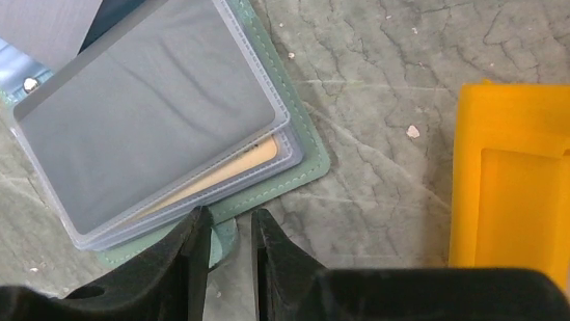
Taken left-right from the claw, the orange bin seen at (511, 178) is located 6.7 cm to the right.
